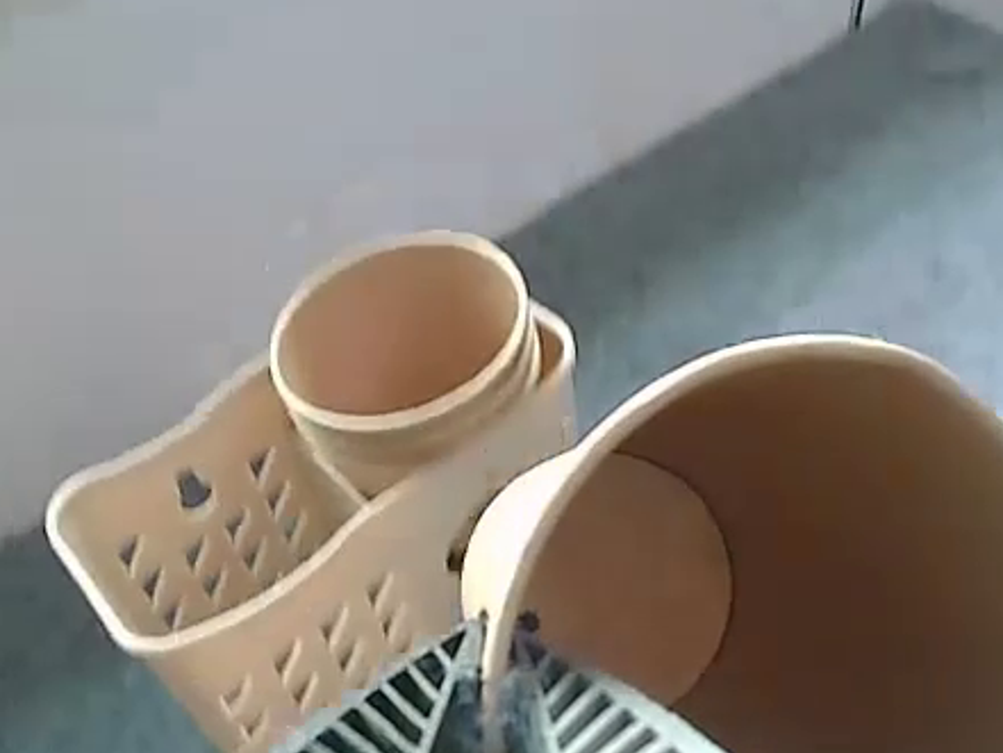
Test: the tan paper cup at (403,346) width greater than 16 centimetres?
no
